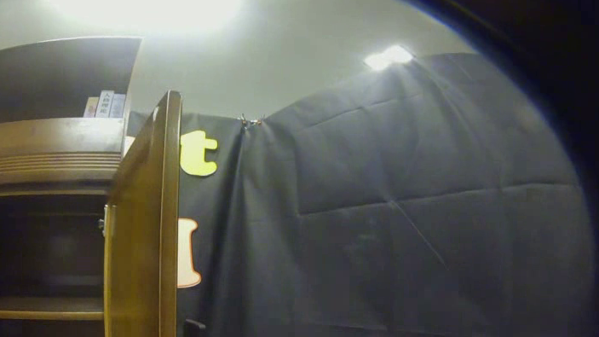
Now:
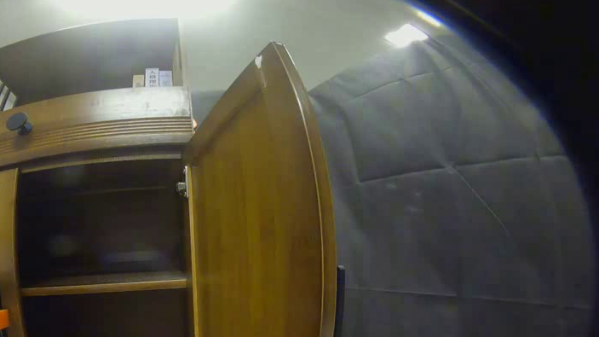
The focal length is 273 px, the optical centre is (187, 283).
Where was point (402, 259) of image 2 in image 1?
[333, 293]
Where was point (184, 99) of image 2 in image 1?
[118, 132]
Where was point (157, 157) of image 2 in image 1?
[84, 192]
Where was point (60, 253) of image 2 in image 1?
out of view
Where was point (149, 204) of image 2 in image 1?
[84, 230]
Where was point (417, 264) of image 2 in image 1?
[347, 297]
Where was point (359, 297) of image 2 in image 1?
[288, 327]
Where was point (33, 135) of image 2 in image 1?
out of view
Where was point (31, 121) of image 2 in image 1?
out of view
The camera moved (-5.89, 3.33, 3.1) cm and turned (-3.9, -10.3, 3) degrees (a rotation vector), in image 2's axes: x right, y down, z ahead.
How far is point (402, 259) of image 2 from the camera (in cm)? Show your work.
In image 1: (333, 293)
Lens distortion: too large to triangulate
Estimated depth ≈ 57.0 cm
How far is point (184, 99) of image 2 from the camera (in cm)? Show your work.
In image 1: (118, 132)
Lens distortion: too large to triangulate
Estimated depth ≈ 37.5 cm
